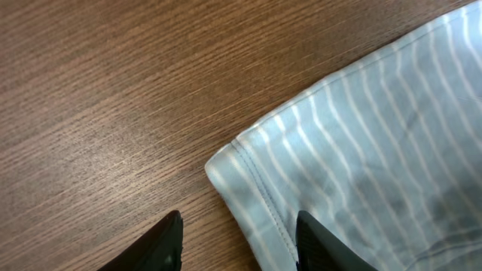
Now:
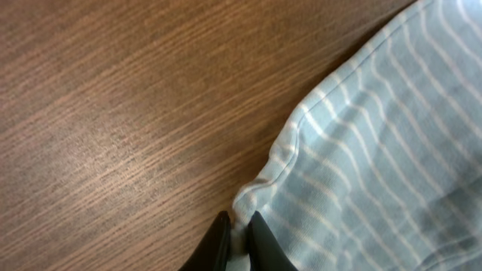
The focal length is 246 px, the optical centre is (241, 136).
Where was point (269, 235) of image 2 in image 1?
on the gripper
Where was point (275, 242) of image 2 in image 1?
on the gripper
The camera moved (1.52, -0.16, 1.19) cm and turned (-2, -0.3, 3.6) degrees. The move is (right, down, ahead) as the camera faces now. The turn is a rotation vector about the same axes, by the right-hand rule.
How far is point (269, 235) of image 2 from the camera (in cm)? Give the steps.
Match in image 1: it moves with the camera, so can't triangulate
Depth by eye: about 7.3 cm
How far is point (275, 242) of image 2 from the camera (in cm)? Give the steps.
Match in image 1: it moves with the camera, so can't triangulate
Depth by eye: about 6.8 cm
